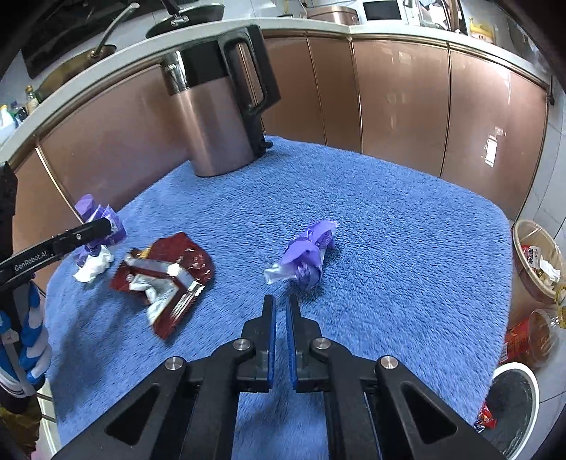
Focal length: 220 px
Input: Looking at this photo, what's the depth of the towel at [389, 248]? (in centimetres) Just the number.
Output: 17.7
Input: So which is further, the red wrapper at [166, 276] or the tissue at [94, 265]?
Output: tissue
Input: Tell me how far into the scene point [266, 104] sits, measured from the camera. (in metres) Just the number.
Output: 0.285
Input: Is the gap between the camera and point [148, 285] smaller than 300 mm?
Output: Yep.
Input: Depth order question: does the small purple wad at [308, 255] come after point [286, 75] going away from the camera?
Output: Nope.
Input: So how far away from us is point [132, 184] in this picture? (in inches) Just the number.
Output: 16.7
